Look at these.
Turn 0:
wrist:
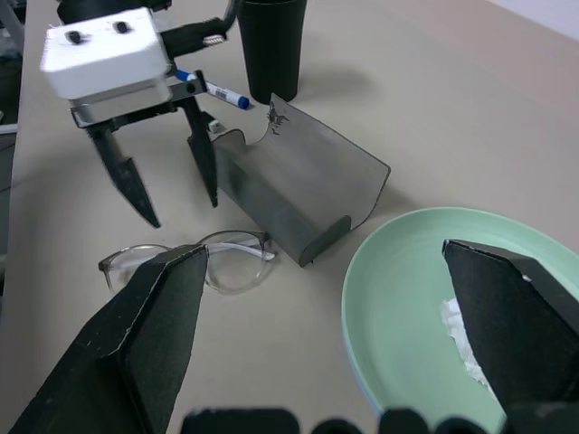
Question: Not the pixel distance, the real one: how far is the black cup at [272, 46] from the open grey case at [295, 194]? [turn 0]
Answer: around 6.0 inches

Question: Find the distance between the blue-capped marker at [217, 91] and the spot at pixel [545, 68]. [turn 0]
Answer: around 16.7 inches

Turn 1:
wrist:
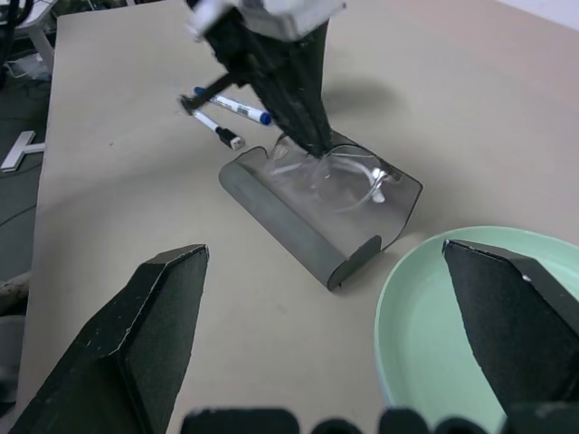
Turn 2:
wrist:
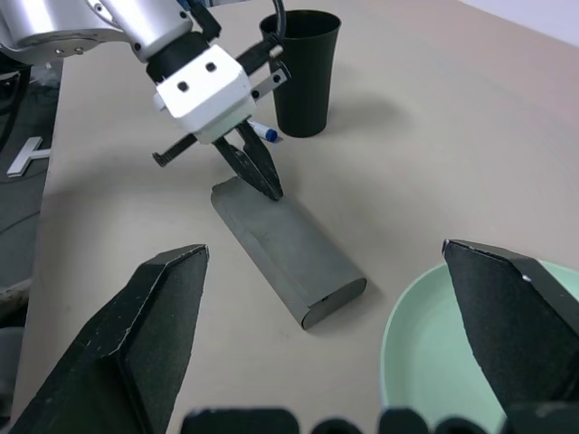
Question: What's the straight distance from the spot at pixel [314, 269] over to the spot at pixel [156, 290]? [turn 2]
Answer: around 7.4 inches

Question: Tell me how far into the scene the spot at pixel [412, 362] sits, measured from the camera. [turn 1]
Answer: around 8.9 inches

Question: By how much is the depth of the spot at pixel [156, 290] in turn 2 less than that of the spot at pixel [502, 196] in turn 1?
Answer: 9.7 inches

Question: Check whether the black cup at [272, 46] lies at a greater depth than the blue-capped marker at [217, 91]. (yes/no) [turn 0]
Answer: no

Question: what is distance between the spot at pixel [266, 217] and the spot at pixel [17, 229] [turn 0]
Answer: around 8.6 inches

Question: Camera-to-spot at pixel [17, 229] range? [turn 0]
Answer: around 12.1 inches

